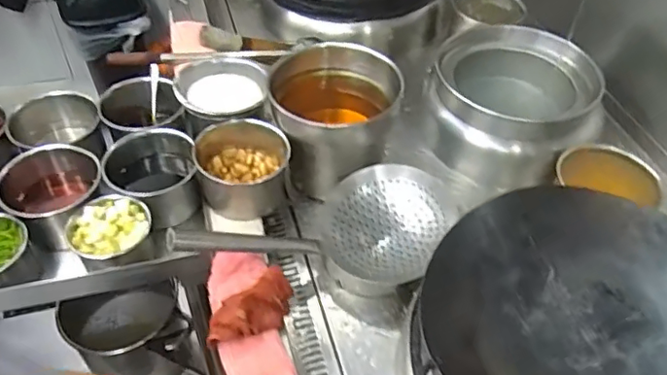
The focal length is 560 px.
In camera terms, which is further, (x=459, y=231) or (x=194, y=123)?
(x=194, y=123)

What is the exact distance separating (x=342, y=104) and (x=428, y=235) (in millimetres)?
322

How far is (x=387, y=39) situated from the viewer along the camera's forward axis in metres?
1.46

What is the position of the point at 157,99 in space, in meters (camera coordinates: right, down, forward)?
(-0.343, -0.171, 1.093)

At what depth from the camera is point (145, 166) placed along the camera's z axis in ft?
3.34

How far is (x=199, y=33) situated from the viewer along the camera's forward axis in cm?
126.9

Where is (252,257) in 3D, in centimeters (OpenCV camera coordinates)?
(-12.4, 10.8, 86.2)

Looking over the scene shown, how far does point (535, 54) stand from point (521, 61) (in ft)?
0.12

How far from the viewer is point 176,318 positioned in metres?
1.22

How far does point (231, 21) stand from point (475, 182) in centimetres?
94.2

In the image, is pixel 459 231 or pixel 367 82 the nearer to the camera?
pixel 459 231

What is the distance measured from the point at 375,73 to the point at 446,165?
0.943 feet

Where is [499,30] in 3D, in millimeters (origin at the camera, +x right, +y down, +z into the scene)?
(372, -353, 1265)

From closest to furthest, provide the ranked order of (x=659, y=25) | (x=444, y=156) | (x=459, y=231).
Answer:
(x=459, y=231) → (x=444, y=156) → (x=659, y=25)

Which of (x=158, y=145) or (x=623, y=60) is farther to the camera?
(x=623, y=60)

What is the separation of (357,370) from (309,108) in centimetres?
52.7

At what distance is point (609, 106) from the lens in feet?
3.94

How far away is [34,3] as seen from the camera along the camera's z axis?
1.92m

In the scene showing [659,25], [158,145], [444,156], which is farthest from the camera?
[659,25]

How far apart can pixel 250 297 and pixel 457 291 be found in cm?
28.2

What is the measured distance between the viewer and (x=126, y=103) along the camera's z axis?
1094 mm

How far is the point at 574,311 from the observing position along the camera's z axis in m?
0.81

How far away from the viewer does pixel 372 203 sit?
1018 mm
